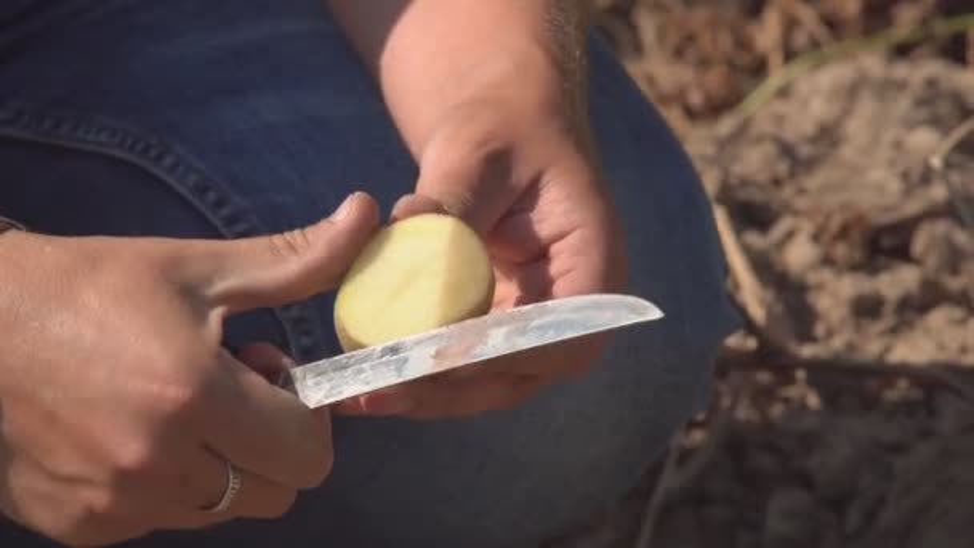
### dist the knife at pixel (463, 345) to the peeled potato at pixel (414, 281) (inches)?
2.6 inches

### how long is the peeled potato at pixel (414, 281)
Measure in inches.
2.6 inches

